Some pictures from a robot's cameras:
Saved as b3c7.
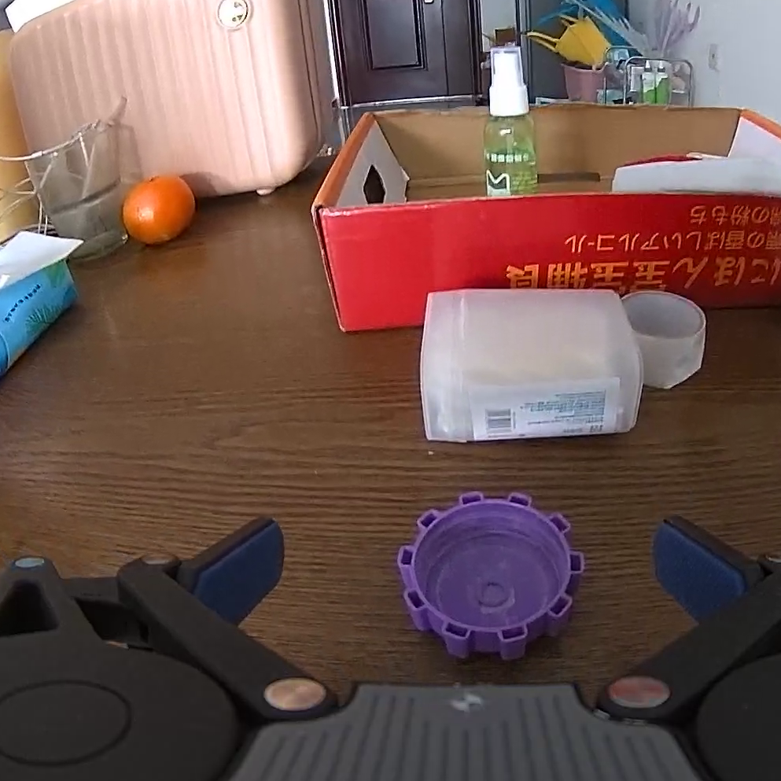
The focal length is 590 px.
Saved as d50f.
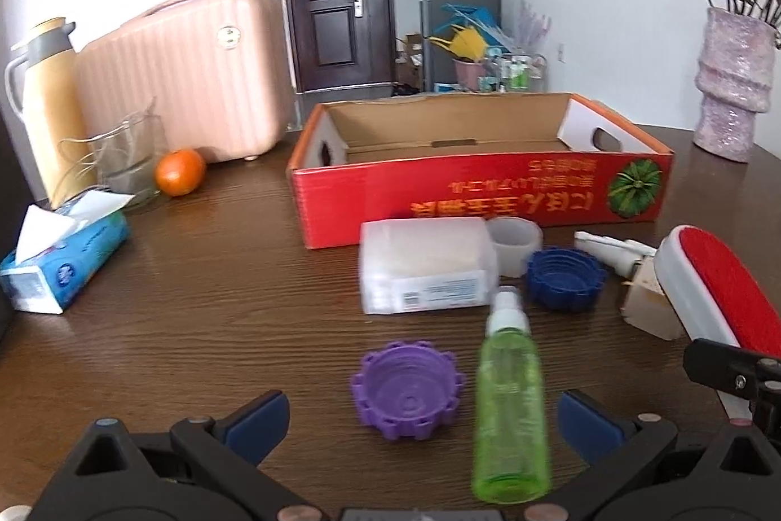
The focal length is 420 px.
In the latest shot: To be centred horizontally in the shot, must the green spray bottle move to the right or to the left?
Left.
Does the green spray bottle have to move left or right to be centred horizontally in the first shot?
Left.
